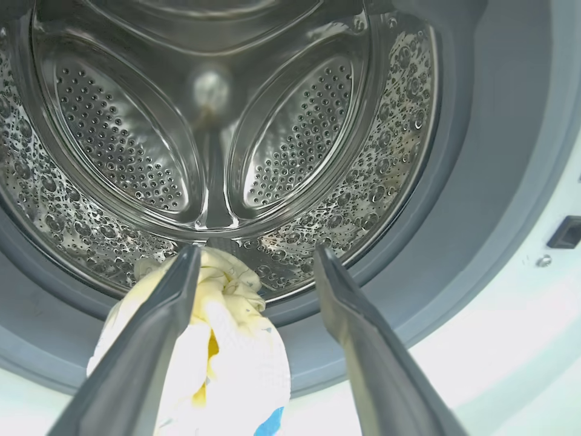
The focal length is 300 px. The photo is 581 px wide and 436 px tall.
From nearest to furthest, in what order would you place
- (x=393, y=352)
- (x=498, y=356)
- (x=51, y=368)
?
(x=393, y=352) → (x=51, y=368) → (x=498, y=356)

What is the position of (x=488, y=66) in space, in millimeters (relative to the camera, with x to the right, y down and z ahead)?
(91, -70, 145)

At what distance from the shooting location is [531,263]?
0.639 feet

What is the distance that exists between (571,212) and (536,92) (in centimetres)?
8.5

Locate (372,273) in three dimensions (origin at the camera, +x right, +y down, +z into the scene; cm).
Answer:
(5.9, 4.1, 22.7)

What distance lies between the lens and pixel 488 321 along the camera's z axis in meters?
0.220

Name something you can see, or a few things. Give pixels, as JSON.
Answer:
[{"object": "perforated steel drum", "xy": [110, 120]}]

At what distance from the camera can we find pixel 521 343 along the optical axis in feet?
0.732

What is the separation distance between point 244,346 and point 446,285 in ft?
0.410

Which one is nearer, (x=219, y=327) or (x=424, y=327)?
(x=219, y=327)

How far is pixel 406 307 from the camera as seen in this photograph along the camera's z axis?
201 mm

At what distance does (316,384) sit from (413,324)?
0.080 meters

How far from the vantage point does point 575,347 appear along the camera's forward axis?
0.242 m

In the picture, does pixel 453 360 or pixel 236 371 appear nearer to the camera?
pixel 236 371

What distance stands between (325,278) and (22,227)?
7.89 inches

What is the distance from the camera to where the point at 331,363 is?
0.677 ft

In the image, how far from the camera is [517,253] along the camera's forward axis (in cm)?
18.7

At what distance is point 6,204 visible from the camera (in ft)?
0.534
